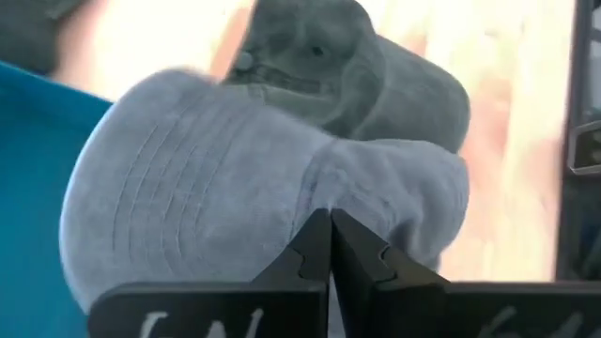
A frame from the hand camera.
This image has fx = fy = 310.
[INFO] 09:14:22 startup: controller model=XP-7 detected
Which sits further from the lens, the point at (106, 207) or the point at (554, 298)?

The point at (106, 207)

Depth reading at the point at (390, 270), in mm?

63 mm

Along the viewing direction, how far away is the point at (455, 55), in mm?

324 mm

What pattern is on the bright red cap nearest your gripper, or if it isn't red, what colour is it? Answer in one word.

Grey

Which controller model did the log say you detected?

Model XP-7

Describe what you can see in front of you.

Two fabric caps lie close together on a light wooden surface, one grey and one a darker greenish grey. There is something teal along the left side and a black object at the right edge. My black gripper is visible at the bottom of the view.

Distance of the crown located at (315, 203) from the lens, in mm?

115 mm

